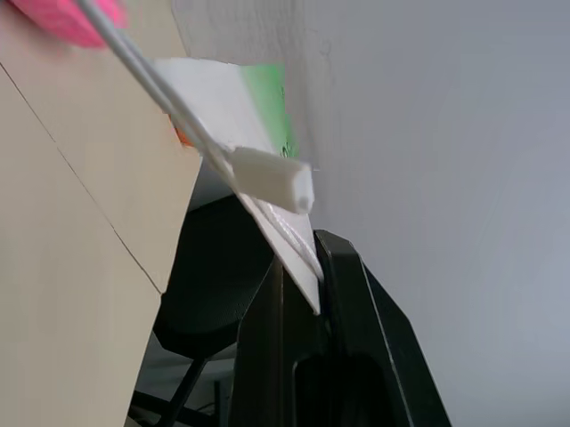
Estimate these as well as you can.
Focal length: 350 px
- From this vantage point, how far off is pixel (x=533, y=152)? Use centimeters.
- 75.2 centimeters.
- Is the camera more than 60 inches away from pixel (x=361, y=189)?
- No.
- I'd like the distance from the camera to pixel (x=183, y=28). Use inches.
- 24.1 inches.
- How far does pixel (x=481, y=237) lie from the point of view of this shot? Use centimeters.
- 81.6 centimeters.
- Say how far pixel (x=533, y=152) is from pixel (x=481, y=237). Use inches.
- 8.4 inches.
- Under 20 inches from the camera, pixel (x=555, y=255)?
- No.
